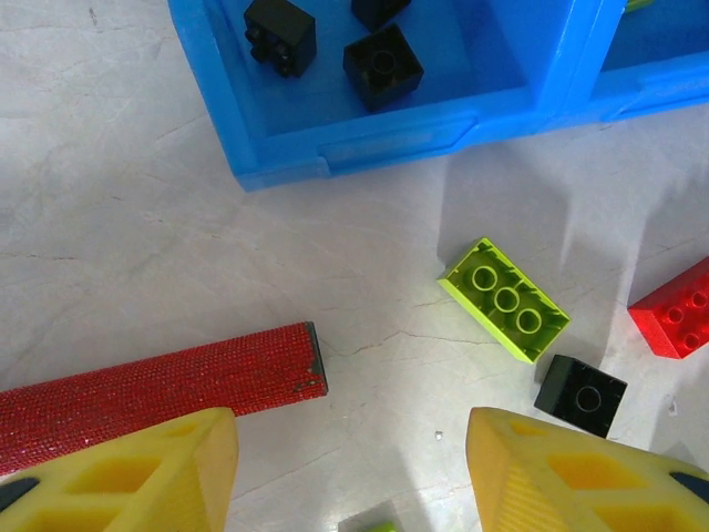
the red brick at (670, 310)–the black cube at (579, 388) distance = 6.5 cm
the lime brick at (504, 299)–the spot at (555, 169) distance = 8.8 cm
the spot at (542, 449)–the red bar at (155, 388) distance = 17.9 cm
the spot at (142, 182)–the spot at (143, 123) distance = 3.4 cm
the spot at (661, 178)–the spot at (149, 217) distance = 29.9 cm
